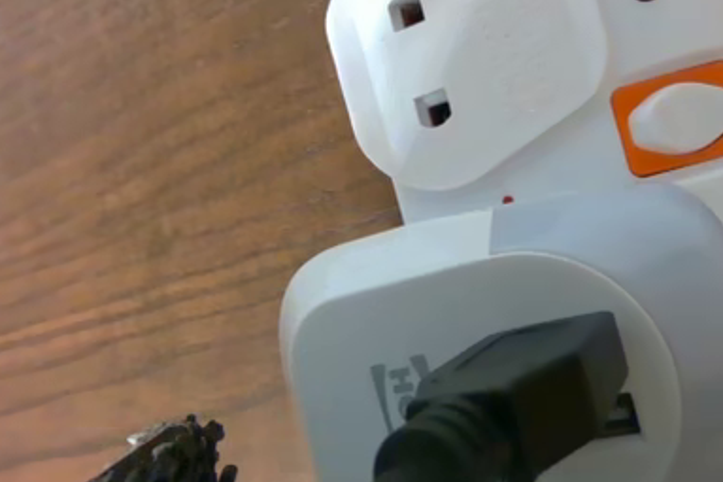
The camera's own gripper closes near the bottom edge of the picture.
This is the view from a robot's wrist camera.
left/right shift for the white adapter at (x=397, y=297):
0.7 centimetres to the left
the white adapter at (x=397, y=297) observed depth:
8.1 centimetres
Camera frame vertical offset sign from the gripper axis for the white adapter at (x=397, y=297):
up
